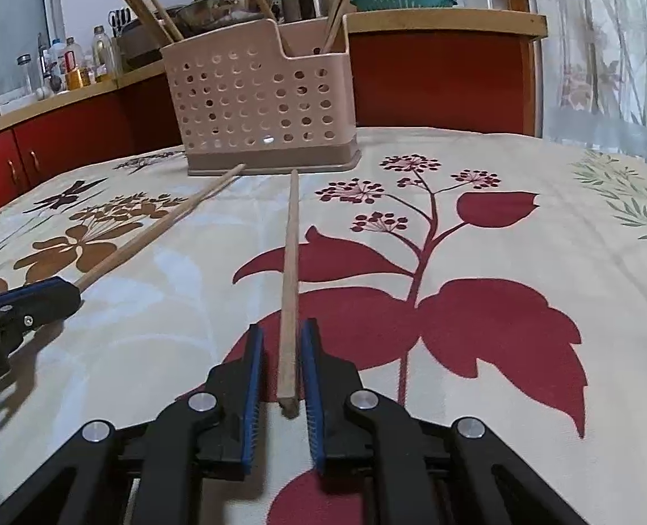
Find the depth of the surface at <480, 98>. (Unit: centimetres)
Approximately 51 cm.
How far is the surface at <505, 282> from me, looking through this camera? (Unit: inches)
Approximately 6 in.
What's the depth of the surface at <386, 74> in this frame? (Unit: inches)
Approximately 22 in.
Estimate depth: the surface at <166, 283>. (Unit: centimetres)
Approximately 17 cm.
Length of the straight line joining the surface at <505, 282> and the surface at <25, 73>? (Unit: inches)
Approximately 69 in.
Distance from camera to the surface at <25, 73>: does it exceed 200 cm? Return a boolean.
False
